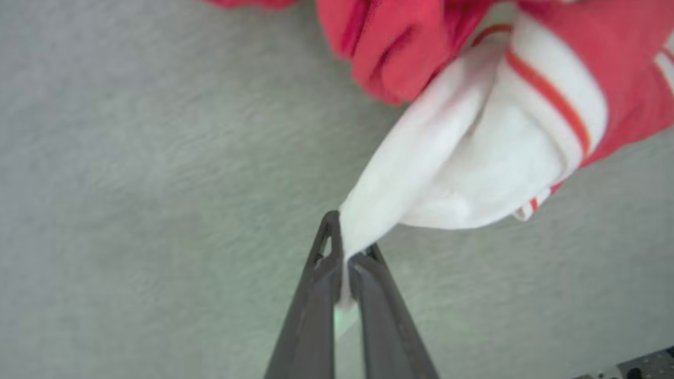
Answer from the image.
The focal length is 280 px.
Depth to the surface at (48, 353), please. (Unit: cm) 17.1 cm.
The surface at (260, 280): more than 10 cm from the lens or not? yep
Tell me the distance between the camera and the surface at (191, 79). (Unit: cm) 13.3 cm, roughly.
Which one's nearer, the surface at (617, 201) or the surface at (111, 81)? Pretty sure it's the surface at (617, 201).
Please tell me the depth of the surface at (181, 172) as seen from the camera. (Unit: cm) Around 13.9 cm.
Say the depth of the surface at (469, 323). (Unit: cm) The depth is 14.1 cm.
